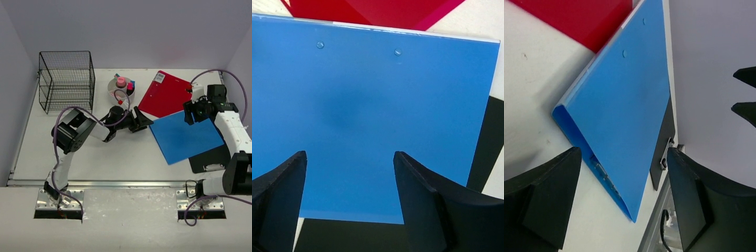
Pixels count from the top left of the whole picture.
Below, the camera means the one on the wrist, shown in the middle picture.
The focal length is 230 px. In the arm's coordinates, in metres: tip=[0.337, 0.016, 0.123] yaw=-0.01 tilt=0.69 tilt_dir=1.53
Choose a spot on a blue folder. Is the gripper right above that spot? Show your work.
Blue folder: at (355, 109)
Spot straight below the gripper: (347, 125)
Offset right in the picture ≈ 0.010 m
Offset up in the picture ≈ 0.020 m
Picture right, in the arm's axes = (cos(yaw), sin(yaw)) = (cos(-0.01), sin(-0.01)) = (1.000, -0.010)
Picture up, in the arm's axes = (-sin(yaw), cos(yaw)) = (0.010, 1.000)
Move = offset right × picture right + offset up × picture up = 0.010 × (1.000, -0.010) + 0.020 × (0.010, 1.000) = (0.010, 0.020) m
Target = tip + move = (0.337, 0.016) + (0.010, 0.020) = (0.347, 0.036) m
Length of the move = √(0.010² + 0.020²) = 0.022 m
Lined up (within 0.02 m)? 0.022 ≥ 0.02, so no
